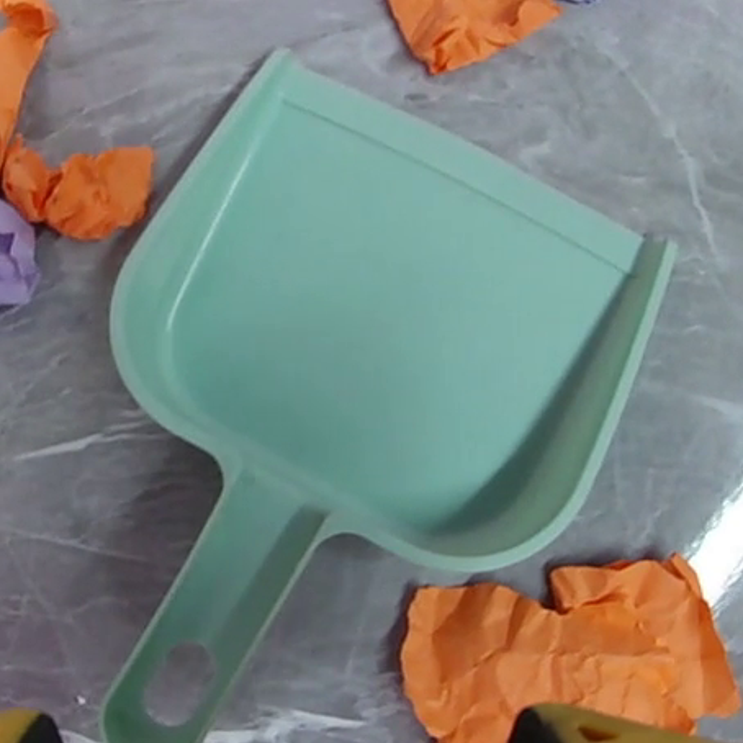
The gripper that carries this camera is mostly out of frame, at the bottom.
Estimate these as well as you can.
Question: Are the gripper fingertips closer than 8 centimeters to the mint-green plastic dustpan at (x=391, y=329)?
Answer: No

